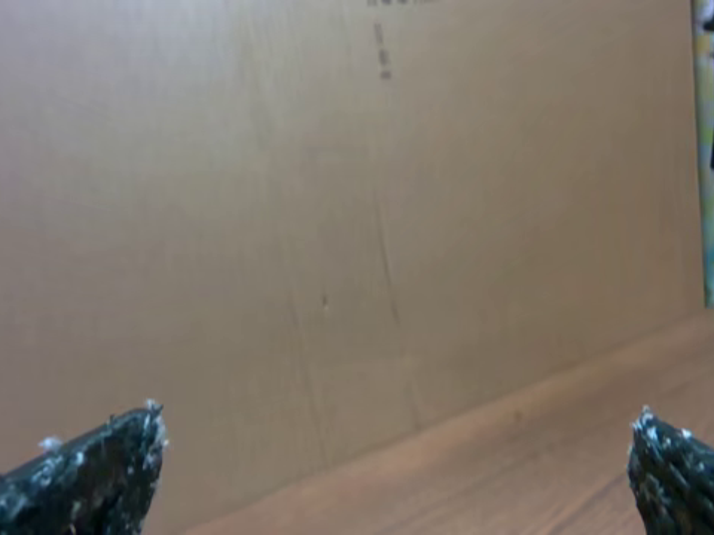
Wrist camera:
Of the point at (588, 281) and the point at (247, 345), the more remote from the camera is the point at (588, 281).
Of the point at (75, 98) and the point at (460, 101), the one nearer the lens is the point at (75, 98).
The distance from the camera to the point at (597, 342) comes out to 831 mm.
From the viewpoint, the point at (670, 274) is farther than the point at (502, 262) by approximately 132 mm.
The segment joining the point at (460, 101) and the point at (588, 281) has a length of 386 mm.
